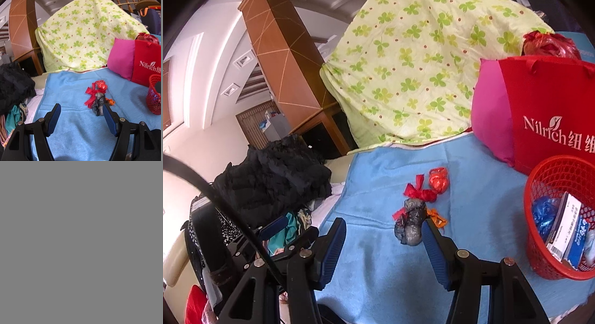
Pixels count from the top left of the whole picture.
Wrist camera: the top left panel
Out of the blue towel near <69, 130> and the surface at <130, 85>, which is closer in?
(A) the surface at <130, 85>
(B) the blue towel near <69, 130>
B
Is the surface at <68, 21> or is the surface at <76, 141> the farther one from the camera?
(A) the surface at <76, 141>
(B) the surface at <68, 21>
B
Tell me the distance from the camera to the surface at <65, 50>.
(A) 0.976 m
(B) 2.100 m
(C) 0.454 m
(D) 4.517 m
A
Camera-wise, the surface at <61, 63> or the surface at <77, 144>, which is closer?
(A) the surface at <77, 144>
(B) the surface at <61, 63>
A
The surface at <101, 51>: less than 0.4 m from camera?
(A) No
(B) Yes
A
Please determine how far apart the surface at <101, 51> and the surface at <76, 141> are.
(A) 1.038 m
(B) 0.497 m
A
